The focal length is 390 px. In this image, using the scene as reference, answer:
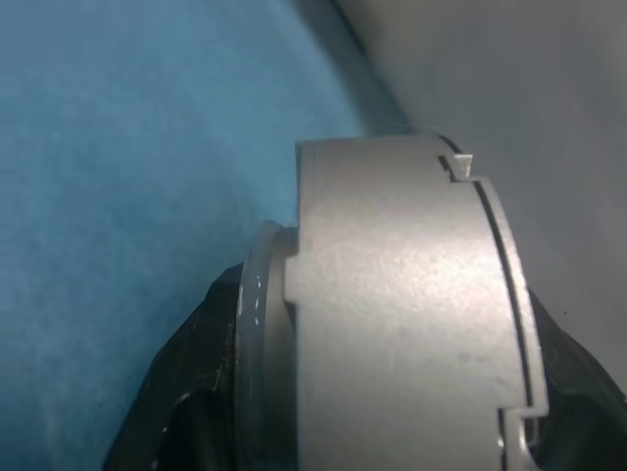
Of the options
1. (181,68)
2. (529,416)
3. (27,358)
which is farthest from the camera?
(181,68)

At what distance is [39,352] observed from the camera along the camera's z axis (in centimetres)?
8.0

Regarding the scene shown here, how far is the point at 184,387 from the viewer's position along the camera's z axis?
0.061 meters

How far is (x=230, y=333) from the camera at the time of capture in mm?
70

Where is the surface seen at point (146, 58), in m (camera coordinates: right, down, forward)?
(-0.069, -0.073, 0.156)

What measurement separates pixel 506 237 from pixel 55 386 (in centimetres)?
9.3

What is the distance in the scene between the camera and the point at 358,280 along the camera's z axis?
6.1 centimetres

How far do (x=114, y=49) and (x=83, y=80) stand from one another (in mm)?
26

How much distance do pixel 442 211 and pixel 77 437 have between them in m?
0.085

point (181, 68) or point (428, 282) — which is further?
point (181, 68)

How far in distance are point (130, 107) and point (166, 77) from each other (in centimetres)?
3.1

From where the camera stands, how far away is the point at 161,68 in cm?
16.1

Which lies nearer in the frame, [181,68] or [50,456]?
[50,456]

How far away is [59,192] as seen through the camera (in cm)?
10.1

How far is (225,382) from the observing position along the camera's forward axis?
0.211 ft

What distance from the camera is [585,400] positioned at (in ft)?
0.202

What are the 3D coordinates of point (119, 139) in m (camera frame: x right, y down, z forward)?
(-0.065, -0.032, 0.126)

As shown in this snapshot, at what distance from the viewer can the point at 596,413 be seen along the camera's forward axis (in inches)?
2.37

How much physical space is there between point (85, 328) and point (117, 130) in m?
0.070

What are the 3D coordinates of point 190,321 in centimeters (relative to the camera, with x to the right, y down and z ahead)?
(-2.4, 1.6, 7.5)

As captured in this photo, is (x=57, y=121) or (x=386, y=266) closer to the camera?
(x=386, y=266)

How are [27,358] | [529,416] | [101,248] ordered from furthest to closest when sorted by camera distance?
[101,248] > [27,358] > [529,416]

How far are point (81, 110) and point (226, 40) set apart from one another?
122mm
